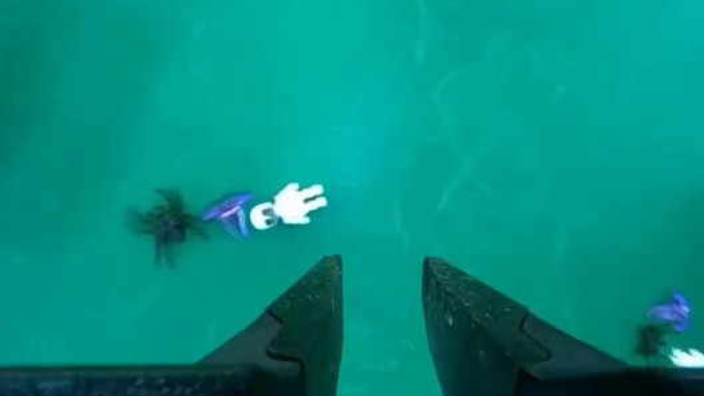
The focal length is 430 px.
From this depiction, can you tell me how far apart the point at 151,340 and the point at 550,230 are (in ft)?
0.73

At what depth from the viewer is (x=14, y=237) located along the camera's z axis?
0.577 ft

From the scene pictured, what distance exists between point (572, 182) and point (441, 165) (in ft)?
0.29

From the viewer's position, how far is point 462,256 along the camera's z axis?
0.24 m

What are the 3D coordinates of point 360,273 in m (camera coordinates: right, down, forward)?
(0.004, 0.039, 0.222)

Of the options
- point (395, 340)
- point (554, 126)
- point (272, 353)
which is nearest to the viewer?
point (272, 353)

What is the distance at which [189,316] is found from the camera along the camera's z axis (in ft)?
0.65

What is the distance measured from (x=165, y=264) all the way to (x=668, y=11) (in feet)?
1.08

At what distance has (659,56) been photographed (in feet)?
0.89

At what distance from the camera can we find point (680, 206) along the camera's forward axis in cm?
28.5

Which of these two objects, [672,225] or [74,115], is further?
[672,225]

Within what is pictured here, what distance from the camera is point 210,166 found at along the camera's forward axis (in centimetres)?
19.7

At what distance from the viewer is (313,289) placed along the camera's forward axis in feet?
0.27

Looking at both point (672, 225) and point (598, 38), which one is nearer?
point (598, 38)

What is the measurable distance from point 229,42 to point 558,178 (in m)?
0.20

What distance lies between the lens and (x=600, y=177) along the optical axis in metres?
0.26

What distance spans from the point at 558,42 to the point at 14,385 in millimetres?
280

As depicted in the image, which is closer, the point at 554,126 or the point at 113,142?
the point at 113,142

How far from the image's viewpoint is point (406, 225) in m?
0.23

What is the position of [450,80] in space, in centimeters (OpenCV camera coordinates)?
(5.2, -6.2, 23.0)

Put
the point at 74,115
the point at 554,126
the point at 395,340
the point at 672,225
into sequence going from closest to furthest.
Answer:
the point at 74,115 → the point at 395,340 → the point at 554,126 → the point at 672,225

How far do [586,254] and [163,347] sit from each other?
24.2cm

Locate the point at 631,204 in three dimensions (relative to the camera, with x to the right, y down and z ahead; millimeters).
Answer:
(175, 4, 273)
